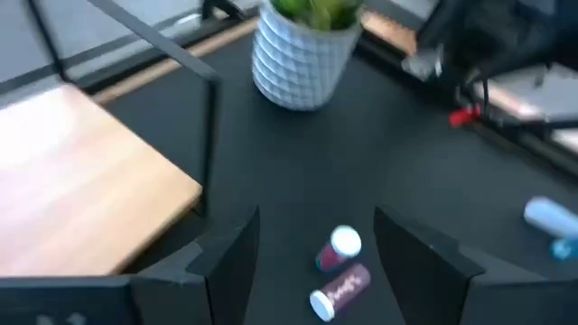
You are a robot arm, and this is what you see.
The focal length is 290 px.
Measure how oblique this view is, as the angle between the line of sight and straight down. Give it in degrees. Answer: 38°
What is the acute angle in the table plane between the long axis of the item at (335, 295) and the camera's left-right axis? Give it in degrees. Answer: 32°
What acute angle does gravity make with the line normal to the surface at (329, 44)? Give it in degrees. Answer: 86°
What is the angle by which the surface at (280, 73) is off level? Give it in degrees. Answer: 89°
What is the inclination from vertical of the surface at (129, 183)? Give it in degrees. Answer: 89°
